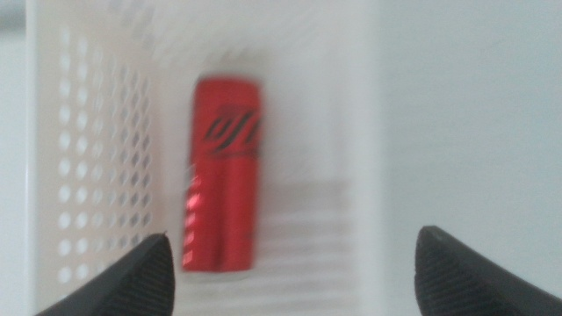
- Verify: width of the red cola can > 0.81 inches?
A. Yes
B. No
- A
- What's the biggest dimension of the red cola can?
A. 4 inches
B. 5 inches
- B
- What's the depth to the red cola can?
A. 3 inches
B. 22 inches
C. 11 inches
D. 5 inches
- C
